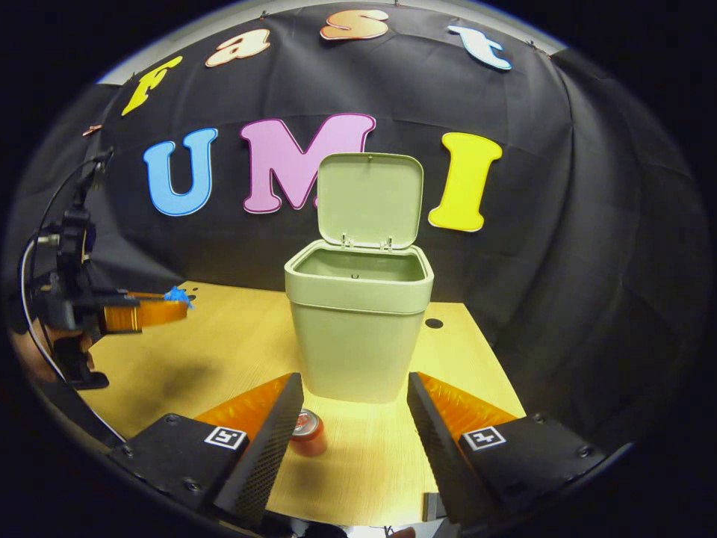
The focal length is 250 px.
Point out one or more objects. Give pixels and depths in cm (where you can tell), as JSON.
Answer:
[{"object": "wooden desktop", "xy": [213, 359], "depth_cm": 43.0}, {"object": "blue paper", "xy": [179, 296]}, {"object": "bin", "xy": [355, 329], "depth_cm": 28.8}, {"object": "red pop can", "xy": [308, 433], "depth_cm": 19.5}]

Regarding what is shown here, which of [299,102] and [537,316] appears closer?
[299,102]

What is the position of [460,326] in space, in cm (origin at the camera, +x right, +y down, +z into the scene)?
(28.5, 17.9, 61.2)

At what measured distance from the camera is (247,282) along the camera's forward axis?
0.748 metres

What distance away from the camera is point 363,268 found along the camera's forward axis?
1.586ft

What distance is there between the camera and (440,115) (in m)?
0.436

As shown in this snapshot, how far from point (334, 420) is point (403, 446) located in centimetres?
12.5

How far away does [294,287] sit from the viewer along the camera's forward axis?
278mm

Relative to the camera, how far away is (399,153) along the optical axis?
501 millimetres

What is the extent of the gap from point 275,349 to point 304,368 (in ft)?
0.590

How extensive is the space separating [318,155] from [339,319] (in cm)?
44.8

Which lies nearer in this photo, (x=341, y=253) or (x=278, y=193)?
(x=341, y=253)

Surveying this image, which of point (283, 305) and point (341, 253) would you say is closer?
point (341, 253)

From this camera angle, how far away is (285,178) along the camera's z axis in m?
0.549

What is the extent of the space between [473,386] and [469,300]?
1.244 feet

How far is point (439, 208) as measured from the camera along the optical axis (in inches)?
22.10

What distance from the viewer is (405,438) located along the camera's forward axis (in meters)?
0.279

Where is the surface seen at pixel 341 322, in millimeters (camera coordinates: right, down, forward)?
(-20, 74, 286)
